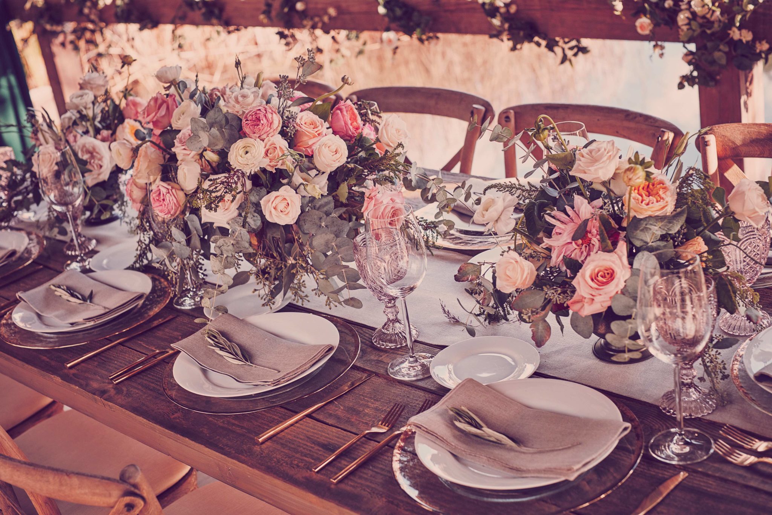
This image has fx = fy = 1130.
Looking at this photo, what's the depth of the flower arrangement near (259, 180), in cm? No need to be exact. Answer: 159 centimetres
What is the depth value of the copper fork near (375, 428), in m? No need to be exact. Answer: 1.33 metres
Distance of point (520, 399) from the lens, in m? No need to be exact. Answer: 1.32 metres
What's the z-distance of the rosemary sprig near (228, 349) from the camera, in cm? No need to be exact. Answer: 151 centimetres
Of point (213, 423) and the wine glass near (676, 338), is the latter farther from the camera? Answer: no
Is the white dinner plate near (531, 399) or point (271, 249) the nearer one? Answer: the white dinner plate near (531, 399)
